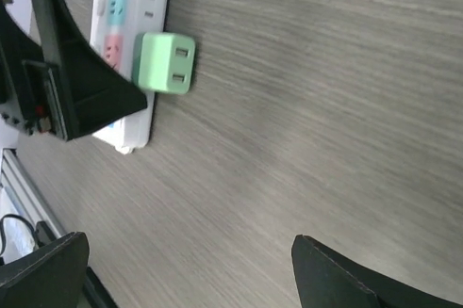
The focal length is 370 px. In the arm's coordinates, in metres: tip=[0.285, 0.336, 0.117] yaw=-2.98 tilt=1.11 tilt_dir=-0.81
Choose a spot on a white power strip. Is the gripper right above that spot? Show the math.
White power strip: pixel (129, 6)
Going straight down, the gripper lands at: (318, 225)
Gap right in the image ≈ -0.142 m
Gap up in the image ≈ 0.163 m
Image right, in the arm's axes = (cos(yaw), sin(yaw)) = (cos(-2.98), sin(-2.98)) = (-0.987, -0.161)
Image up, in the arm's axes = (-sin(yaw), cos(yaw)) = (0.161, -0.987)
Move = gap right × image right + gap up × image up = -0.142 × (-0.987, -0.161) + 0.163 × (0.161, -0.987) = (0.166, -0.138) m
Target = tip + move = (0.285, 0.336) + (0.166, -0.138) = (0.451, 0.198) m
Length of the move = √(0.166² + (-0.138)²) = 0.216 m
Lined up (within 0.02 m)? 0.216 ≥ 0.02, so no
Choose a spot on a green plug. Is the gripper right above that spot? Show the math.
Green plug: pixel (162, 67)
Going straight down, the gripper lands at: (318, 225)
Gap right in the image ≈ -0.105 m
Gap up in the image ≈ 0.108 m
Image right, in the arm's axes = (cos(yaw), sin(yaw)) = (cos(-2.98), sin(-2.98)) = (-0.987, -0.161)
Image up, in the arm's axes = (-sin(yaw), cos(yaw)) = (0.161, -0.987)
Move = gap right × image right + gap up × image up = -0.105 × (-0.987, -0.161) + 0.108 × (0.161, -0.987) = (0.121, -0.090) m
Target = tip + move = (0.285, 0.336) + (0.121, -0.090) = (0.406, 0.246) m
Length of the move = √(0.121² + (-0.090)²) = 0.151 m
Lined up (within 0.02 m)? 0.151 ≥ 0.02, so no
